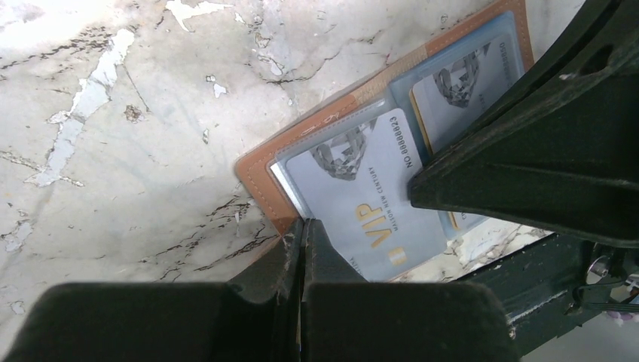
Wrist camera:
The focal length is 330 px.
**Question:** Check whether the distance from the camera to the pale VIP credit card at (x=368, y=204) exceeds 10 cm. Yes or no?
**Answer:** Yes

**Question:** I need the actual distance from the point at (x=582, y=75) to the point at (x=165, y=98), not the on-screen one. Reply in plain English.
**Answer:** I get 13.5 cm.

**Question:** Pick the nearer of the point at (x=447, y=87) and the point at (x=123, y=269). Reply in plain English.
**Answer:** The point at (x=123, y=269) sits closer.

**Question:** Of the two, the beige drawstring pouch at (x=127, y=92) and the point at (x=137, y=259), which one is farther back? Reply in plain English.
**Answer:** I can't tell, because I don't see any beige drawstring pouch.

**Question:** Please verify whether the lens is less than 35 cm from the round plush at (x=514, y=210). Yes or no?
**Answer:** I don't see the round plush anywhere in the frame.

